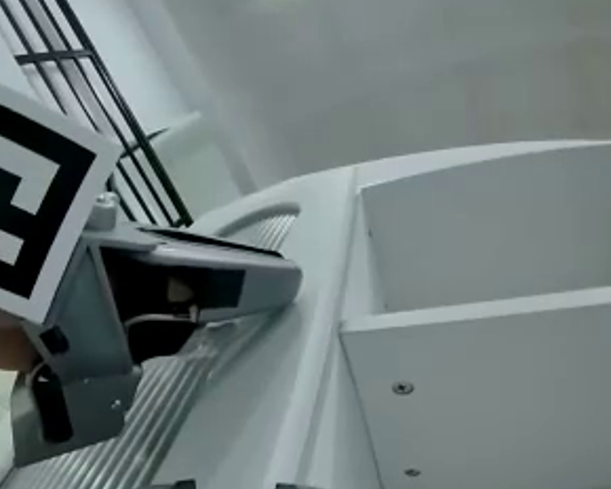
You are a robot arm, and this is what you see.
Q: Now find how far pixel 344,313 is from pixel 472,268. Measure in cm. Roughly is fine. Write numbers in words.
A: thirty-six centimetres
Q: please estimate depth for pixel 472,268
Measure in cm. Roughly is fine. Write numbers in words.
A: fifty centimetres
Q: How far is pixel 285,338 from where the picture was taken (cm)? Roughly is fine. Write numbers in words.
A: sixteen centimetres
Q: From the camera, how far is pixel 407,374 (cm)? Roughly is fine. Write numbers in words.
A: twenty centimetres
